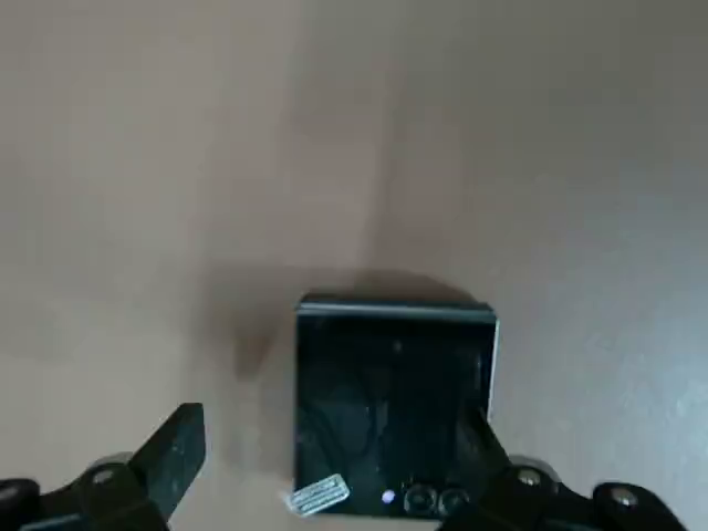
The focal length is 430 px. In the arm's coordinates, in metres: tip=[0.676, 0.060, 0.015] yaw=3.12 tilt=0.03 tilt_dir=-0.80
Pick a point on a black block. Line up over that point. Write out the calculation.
Black block: at (381, 386)
Going straight down, the gripper lands at: (333, 410)
Gap right in the image ~ 0.018 m
Gap up in the image ~ 0.010 m
Image right, in the arm's axes = (cos(yaw), sin(yaw)) = (cos(3.12), sin(3.12)) = (-1.000, 0.022)
Image up, in the arm's axes = (-sin(yaw), cos(yaw)) = (-0.022, -1.000)
Move = gap right * image right + gap up * image up = 0.018 * (-1.000, 0.022) + 0.010 * (-0.022, -1.000) = (-0.018, -0.010) m
Goal = tip + move = (0.676, 0.060) + (-0.018, -0.010) = (0.658, 0.050) m
Length of the move = sqrt((-0.018)**2 + (-0.010)**2) = 0.021 m
Already lined up (within 0.02 m)? 0.021 >= 0.02, so no
